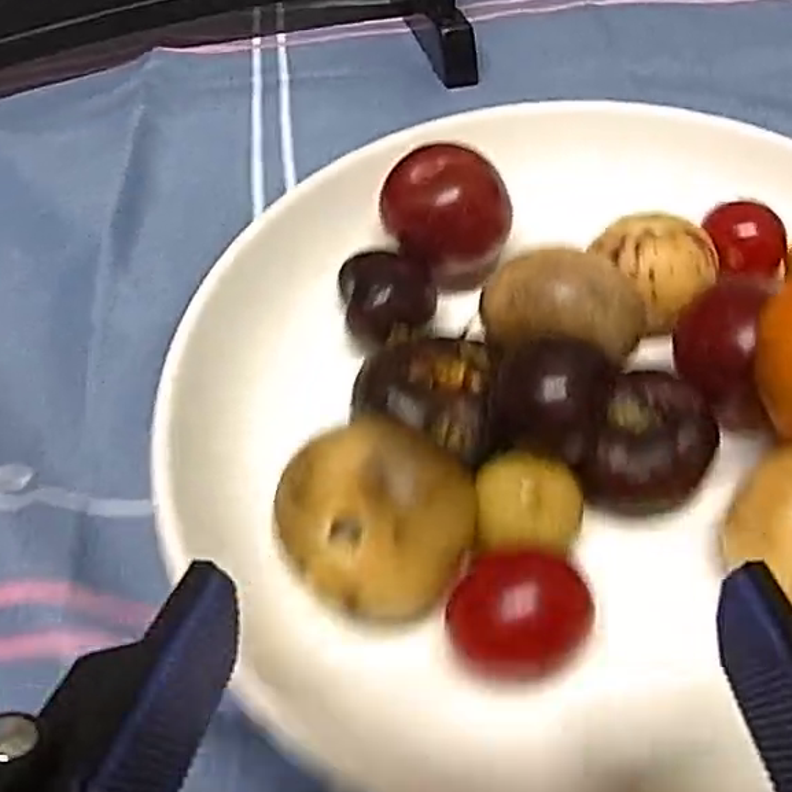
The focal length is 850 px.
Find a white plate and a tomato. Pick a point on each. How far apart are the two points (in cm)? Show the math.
White plate: at (622, 773), depth ≈ 16.6 cm
Tomato: at (523, 611), depth ≈ 16.8 cm
Offset across the image ≈ 4.5 cm
Depth offset = 16.8 - 16.6 = 0.2 cm
Straight-line distance = √(offset across the image² + depth offset²) = √(4.5² + 0.2²) = 4.5 cm
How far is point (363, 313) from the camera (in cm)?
23.6
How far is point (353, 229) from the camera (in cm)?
26.4
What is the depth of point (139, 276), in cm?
27.9
